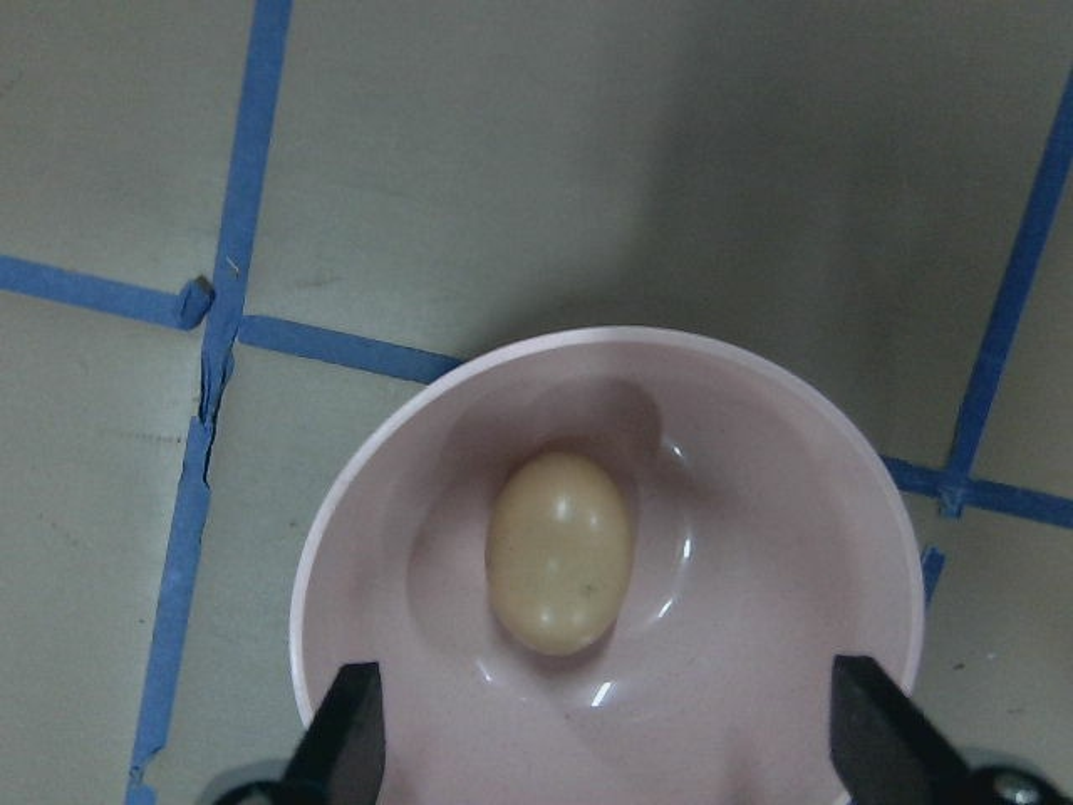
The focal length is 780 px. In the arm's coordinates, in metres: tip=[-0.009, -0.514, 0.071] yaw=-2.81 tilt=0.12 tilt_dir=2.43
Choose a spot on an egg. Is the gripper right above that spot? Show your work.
Egg: at (559, 549)
Where the gripper would land: (578, 591)
Offset right in the picture ≈ -0.006 m
Offset up in the picture ≈ 0.011 m
Picture right, in the arm's axes = (cos(yaw), sin(yaw)) = (cos(-2.81), sin(-2.81)) = (-0.946, -0.326)
Picture up, in the arm's axes = (-sin(yaw), cos(yaw)) = (0.326, -0.946)
Move = offset right · picture right + offset up · picture up = -0.006 · (-0.946, -0.326) + 0.011 · (0.326, -0.946) = (0.009, -0.008) m
New position = tip + move = (-0.009, -0.514) + (0.009, -0.008) = (0.000, -0.522) m
Distance to move = √(0.009² + (-0.008)²) = 0.012 m
Lined up (within 0.02 m)? 0.012 < 0.02, so yes
